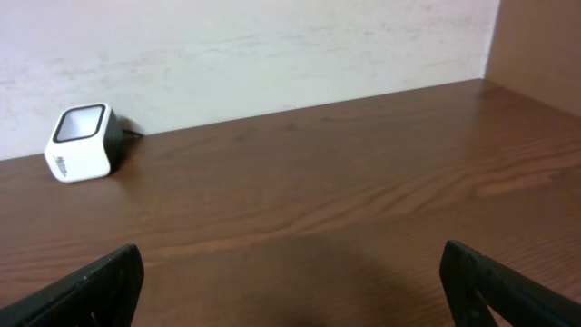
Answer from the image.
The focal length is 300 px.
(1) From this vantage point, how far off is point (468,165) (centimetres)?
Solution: The camera is 38.3 cm from point (468,165).
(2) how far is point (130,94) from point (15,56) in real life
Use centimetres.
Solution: About 17.4 cm.
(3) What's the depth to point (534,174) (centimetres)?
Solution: Roughly 35.3 cm.
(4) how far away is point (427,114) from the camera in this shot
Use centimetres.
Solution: Maybe 51.6 cm.
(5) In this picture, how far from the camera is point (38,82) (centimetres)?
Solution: It's 49.9 cm away.
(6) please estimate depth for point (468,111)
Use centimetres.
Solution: The camera is 50.8 cm from point (468,111).
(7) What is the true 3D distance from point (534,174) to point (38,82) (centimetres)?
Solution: ~75.5 cm
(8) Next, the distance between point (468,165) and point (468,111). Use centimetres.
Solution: About 17.3 cm, straight-line.
